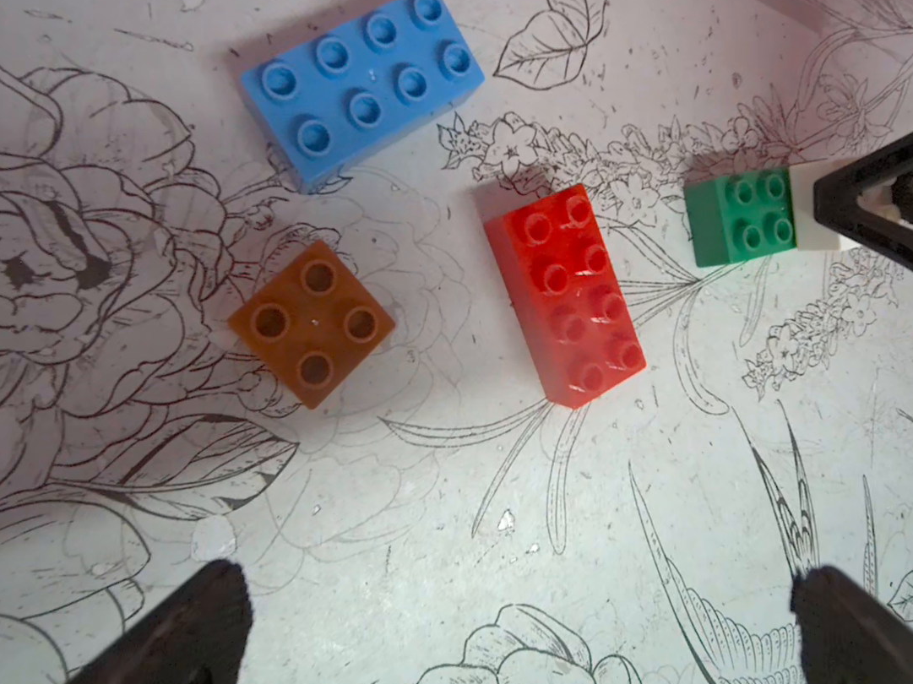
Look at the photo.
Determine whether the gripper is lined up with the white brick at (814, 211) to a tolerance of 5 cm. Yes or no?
No
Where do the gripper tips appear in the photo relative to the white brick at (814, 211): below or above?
Below
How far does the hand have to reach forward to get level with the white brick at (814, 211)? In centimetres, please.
14.2 cm
